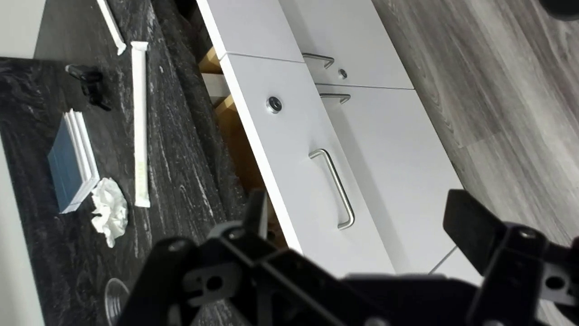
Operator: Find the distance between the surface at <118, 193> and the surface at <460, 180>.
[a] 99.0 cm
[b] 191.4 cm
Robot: a
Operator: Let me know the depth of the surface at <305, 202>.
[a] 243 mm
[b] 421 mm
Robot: b
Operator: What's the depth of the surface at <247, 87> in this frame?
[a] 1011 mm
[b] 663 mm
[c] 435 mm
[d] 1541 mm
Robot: c
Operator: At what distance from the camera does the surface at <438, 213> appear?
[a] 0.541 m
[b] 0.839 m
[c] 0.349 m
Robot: b
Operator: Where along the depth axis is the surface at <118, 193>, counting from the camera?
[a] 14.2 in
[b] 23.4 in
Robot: b
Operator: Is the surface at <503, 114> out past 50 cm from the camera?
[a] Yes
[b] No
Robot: a
